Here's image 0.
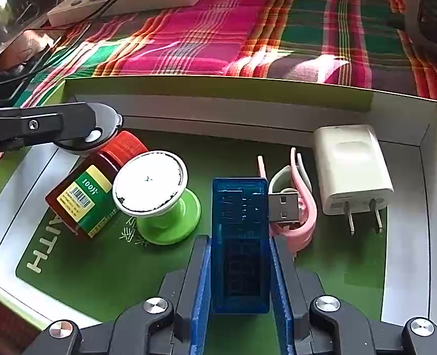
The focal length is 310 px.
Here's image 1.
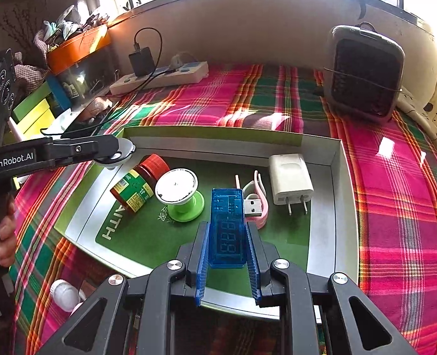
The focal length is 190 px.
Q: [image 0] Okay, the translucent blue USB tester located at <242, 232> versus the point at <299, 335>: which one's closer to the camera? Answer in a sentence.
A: The nearer one is the point at <299, 335>.
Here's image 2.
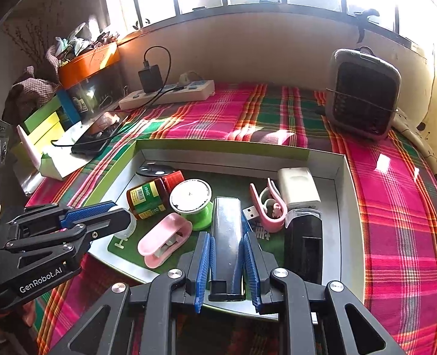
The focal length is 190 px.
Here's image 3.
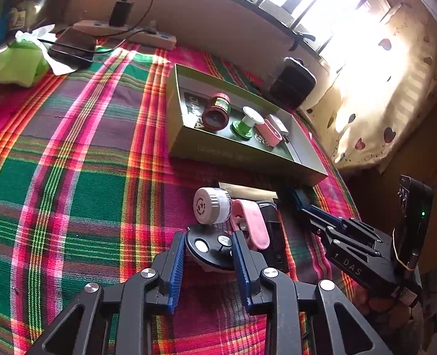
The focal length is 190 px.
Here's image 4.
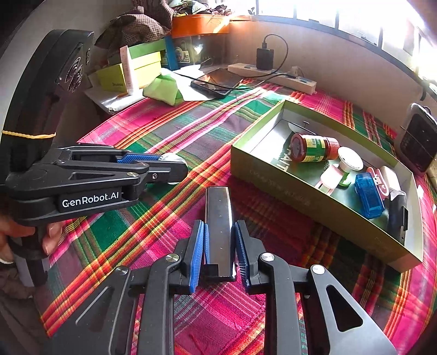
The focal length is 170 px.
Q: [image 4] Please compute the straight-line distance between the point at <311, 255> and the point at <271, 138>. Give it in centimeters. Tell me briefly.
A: Just about 15 cm.
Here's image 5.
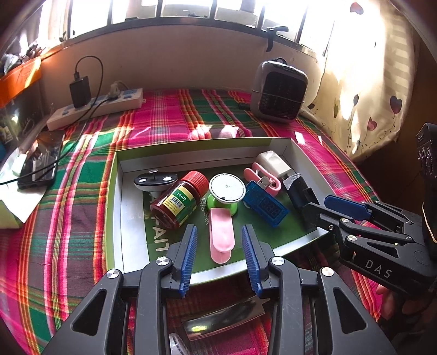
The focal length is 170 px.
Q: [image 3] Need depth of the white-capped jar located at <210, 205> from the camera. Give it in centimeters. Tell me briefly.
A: About 13 cm from the camera.
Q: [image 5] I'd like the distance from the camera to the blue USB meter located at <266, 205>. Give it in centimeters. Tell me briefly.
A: About 17 cm.
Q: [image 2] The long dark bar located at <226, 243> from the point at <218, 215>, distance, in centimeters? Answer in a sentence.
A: It comes to 2 cm.
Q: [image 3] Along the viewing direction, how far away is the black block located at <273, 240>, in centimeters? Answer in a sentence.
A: The camera is 14 cm from the black block located at <273, 240>.
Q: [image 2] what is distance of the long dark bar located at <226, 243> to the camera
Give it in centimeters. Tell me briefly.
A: Looks like 11 cm.
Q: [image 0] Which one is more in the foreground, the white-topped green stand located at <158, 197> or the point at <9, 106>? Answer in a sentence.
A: It's the white-topped green stand located at <158, 197>.
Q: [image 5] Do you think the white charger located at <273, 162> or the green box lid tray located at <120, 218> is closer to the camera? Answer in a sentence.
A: The green box lid tray is nearer the lens.
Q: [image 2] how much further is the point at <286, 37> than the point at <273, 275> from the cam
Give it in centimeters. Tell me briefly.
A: About 24 cm.
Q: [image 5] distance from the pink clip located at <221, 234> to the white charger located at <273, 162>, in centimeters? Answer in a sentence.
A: That's roughly 12 cm.
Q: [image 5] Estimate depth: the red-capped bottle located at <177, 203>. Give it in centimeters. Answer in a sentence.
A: Its depth is about 14 cm.
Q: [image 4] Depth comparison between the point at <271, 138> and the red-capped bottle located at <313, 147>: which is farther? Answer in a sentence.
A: The farther one is the point at <271, 138>.
